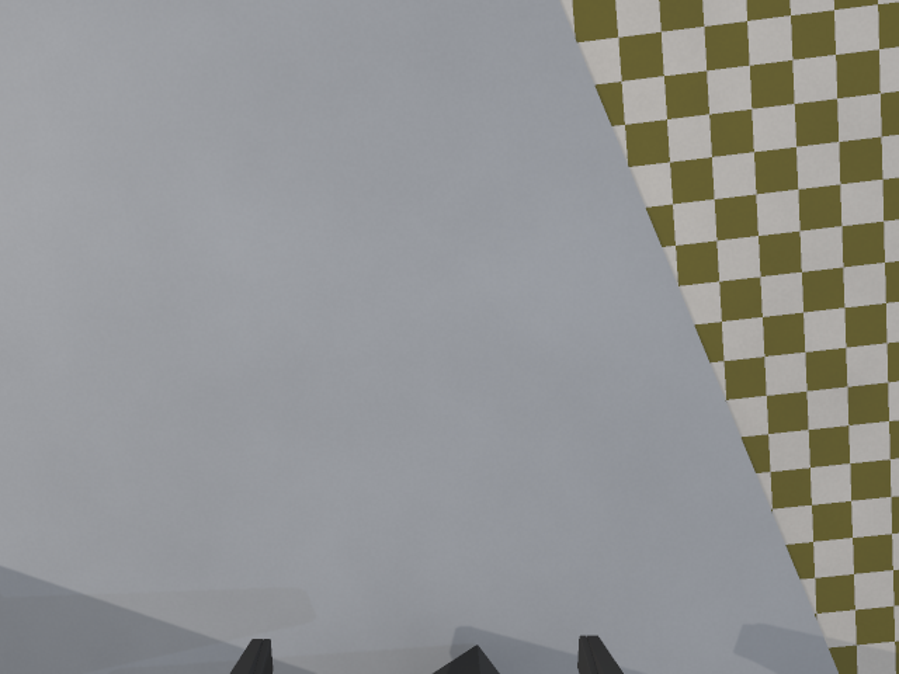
[request] In the tool frame, what's the up-or-down component of the offset to point (828, 539) from the tool axis?
[reply] up by 0.009m
[request] Along the approach axis only, how far from the fingertips to point (396, 142)?
[reply] approx. 0.043m
[request] Would point (828, 539) remain out ahead of the end effector after it moves 0.047m forward?
[reply] no
[request] In 3D, how far are the fingertips from point (44, 246)?
[reply] approx. 0.122m
[request] left or right of the gripper, point (828, 539)?
[reply] right
[request] lateral/vertical alignment correction for point (396, 142)
[reply] left by 0.006m, up by 0.099m
